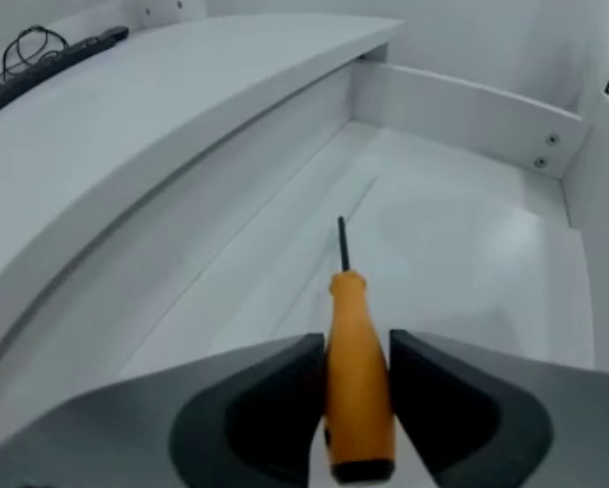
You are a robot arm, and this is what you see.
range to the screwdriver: 90 millimeters
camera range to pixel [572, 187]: 179 millimeters
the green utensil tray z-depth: Can't see any green utensil tray
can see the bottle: No
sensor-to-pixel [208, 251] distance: 193 millimeters
